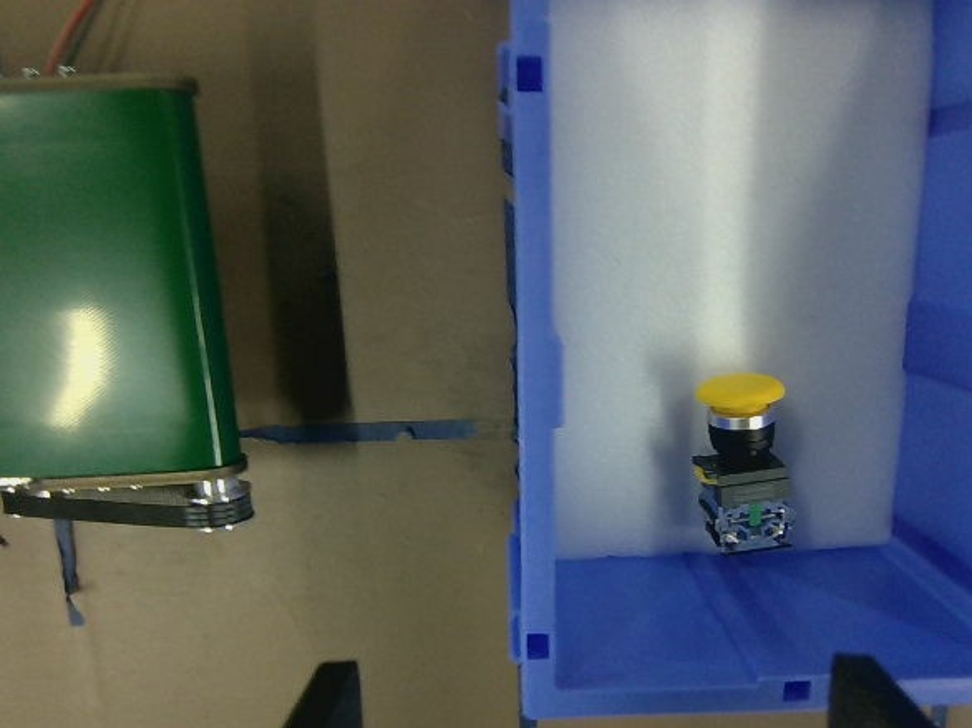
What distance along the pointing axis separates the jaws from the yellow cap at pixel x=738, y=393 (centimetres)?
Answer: 18.6
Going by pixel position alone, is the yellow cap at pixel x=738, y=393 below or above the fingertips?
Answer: above
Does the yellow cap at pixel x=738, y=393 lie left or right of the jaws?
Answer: right
